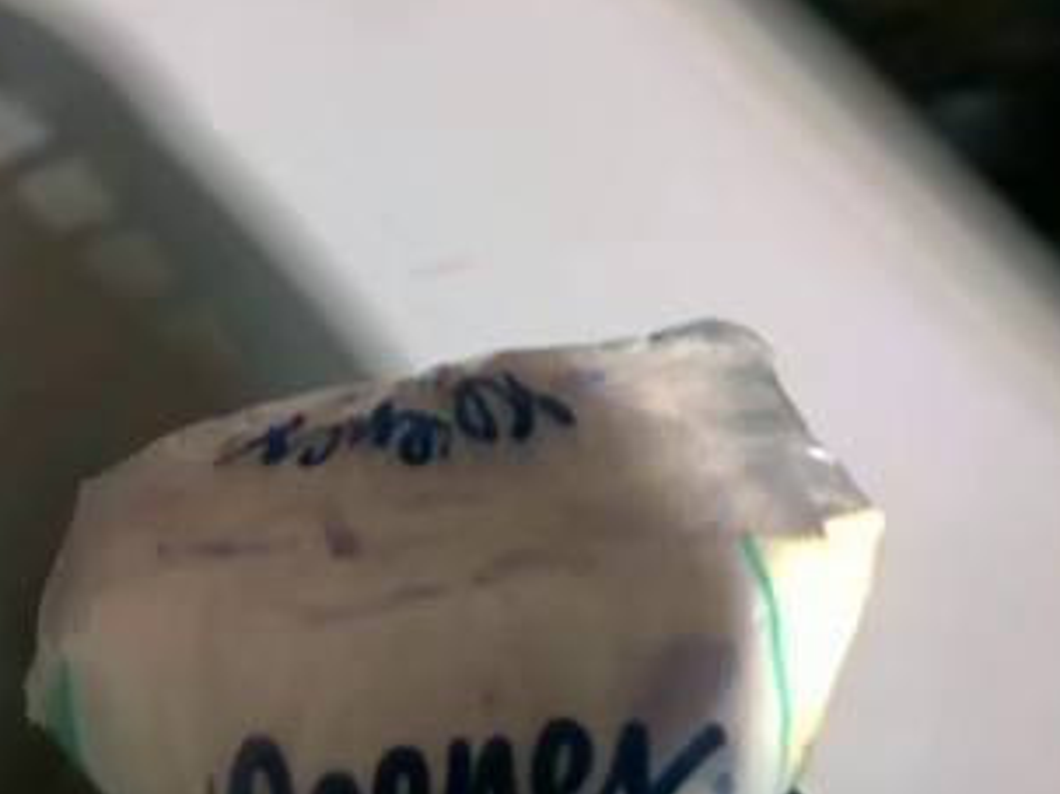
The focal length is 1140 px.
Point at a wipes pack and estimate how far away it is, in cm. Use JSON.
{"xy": [456, 603], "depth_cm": 6.5}
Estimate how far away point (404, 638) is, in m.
0.065
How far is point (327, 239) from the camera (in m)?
0.645
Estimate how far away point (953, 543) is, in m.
0.572
